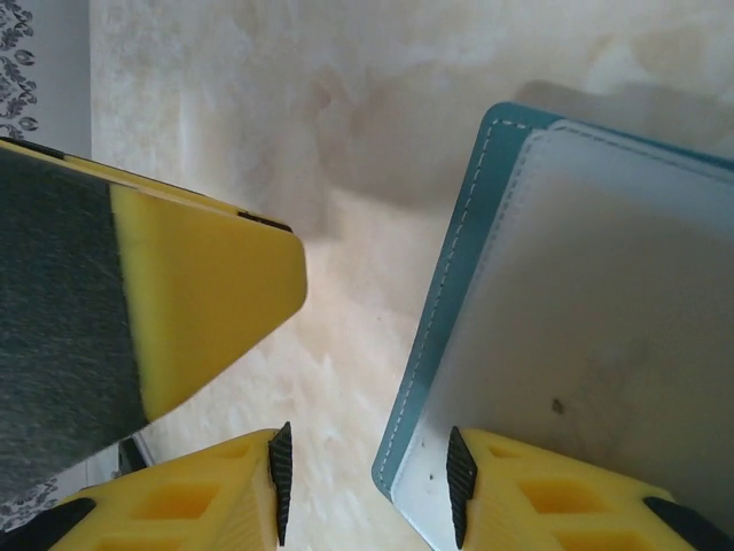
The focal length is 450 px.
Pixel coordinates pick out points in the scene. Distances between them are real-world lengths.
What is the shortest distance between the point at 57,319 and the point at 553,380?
0.078 metres

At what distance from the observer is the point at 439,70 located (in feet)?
0.344

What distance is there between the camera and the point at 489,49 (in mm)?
95

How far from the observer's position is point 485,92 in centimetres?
9.6

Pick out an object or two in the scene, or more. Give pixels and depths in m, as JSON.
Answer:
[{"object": "pale inner panel", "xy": [596, 300], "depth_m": 0.072}]

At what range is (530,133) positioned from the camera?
7.9 cm

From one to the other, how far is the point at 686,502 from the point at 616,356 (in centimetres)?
2.3

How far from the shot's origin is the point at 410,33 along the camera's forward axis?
11.1 cm

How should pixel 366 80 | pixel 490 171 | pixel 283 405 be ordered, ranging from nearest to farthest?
pixel 490 171 → pixel 366 80 → pixel 283 405

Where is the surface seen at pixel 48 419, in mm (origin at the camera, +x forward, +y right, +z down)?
(63, -45, 20)

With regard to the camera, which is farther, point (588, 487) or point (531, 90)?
point (531, 90)

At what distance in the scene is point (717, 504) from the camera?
6.4 cm

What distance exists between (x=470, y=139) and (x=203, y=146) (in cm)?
15.7

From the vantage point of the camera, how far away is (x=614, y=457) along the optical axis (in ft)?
0.239

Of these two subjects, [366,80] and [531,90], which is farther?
[366,80]

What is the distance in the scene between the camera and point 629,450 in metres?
0.071

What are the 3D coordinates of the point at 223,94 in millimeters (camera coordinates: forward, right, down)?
(194, -62, -80)
